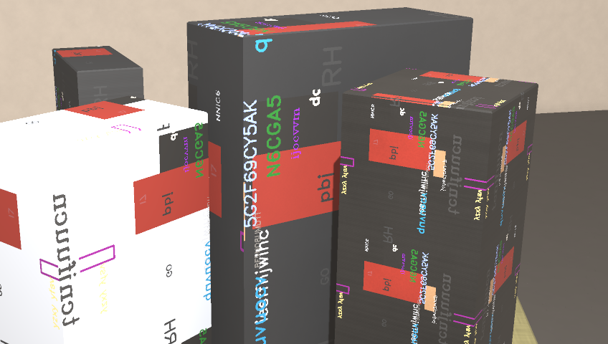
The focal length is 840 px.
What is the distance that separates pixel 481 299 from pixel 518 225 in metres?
0.059

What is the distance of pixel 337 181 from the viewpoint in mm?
459

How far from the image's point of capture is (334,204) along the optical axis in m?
0.462

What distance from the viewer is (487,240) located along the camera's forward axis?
0.388 meters

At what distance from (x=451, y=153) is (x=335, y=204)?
10.2cm

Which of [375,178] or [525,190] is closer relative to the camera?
[375,178]

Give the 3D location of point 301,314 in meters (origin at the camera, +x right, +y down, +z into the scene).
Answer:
(-0.001, 0.080, 0.469)

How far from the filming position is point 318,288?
472mm

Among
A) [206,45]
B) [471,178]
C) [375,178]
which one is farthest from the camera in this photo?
[206,45]

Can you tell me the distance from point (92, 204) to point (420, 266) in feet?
0.511

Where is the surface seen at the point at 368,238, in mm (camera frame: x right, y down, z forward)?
(32, 32, 409)

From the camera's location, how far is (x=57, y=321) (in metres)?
0.391

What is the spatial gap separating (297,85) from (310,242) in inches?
3.49

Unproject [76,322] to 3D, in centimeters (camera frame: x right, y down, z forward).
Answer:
(-10.7, 7.1, 39.5)

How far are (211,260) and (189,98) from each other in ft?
0.296

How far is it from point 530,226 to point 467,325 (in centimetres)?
253.1

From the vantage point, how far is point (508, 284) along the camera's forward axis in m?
0.439

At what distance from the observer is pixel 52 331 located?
0.395m

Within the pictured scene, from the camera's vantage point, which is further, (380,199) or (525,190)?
(525,190)

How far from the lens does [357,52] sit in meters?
0.444

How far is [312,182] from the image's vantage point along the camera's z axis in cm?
44.9

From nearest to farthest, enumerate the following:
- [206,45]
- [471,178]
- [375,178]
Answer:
[471,178], [375,178], [206,45]

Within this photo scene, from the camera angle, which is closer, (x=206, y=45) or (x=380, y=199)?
(x=380, y=199)
